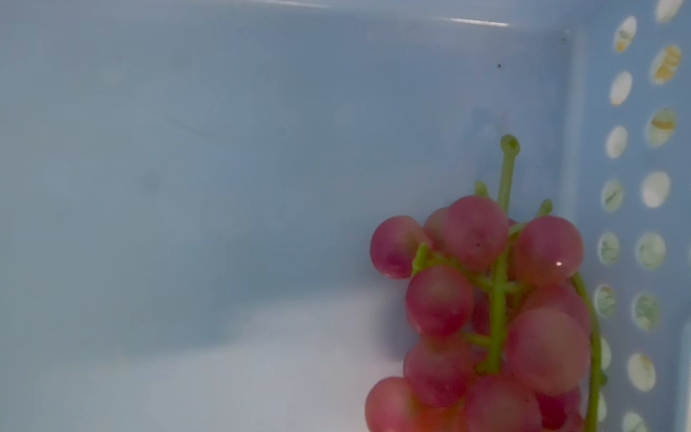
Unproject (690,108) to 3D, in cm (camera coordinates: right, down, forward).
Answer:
(8.4, -2.4, 8.2)

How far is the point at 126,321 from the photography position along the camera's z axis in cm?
12.8

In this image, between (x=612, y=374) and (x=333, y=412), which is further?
(x=333, y=412)

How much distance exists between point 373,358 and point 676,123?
107 millimetres

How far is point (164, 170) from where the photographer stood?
0.131 meters

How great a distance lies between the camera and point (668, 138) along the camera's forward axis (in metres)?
0.088

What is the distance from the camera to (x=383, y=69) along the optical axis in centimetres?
13.0

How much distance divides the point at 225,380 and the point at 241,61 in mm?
104

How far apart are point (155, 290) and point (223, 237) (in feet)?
0.096

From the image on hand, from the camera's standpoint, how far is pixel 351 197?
0.127 m

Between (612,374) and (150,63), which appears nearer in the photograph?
(612,374)

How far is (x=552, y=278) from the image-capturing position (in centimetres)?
9.3

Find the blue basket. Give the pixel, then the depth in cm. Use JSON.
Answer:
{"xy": [119, 159], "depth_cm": 13.2}

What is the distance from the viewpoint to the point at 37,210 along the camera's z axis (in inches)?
5.20

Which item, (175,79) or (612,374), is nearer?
(612,374)

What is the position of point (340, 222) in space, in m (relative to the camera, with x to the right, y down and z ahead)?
(-0.001, 0.003, 0.127)

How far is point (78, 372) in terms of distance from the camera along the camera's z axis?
128mm

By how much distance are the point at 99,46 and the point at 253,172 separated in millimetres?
65
